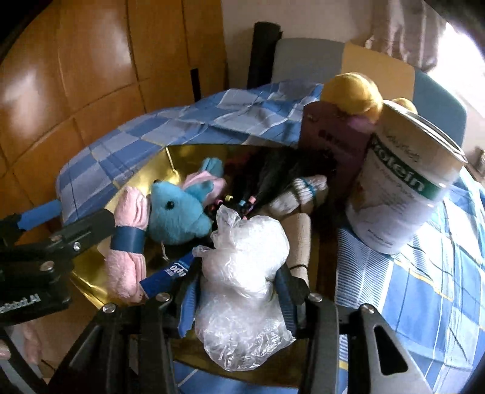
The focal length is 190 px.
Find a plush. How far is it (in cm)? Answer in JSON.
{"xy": [179, 219], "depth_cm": 18.2}
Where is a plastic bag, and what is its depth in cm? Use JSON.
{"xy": [239, 323], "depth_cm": 8.5}
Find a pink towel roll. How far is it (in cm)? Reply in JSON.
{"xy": [125, 267], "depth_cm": 15.2}
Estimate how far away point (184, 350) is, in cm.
13.3
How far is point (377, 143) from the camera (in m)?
0.152
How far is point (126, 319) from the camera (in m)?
0.060
